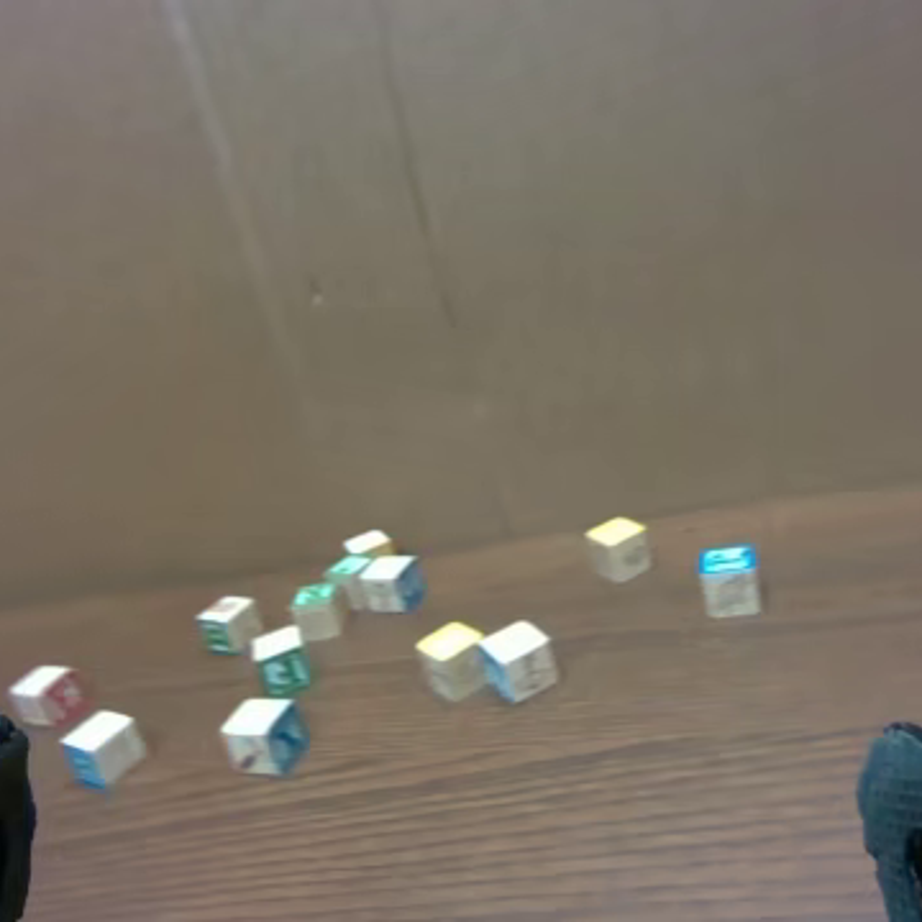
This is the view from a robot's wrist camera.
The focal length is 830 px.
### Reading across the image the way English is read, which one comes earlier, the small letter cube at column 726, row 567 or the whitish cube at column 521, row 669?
the whitish cube

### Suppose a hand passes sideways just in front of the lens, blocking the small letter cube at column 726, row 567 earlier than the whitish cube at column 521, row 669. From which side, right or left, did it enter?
right

